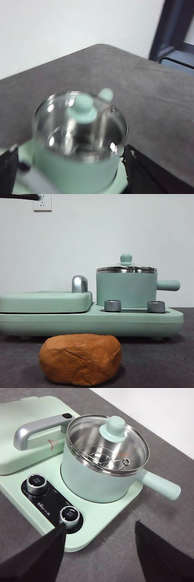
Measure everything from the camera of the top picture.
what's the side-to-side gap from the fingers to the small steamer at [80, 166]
11 mm right
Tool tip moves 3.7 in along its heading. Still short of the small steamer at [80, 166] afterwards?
Yep
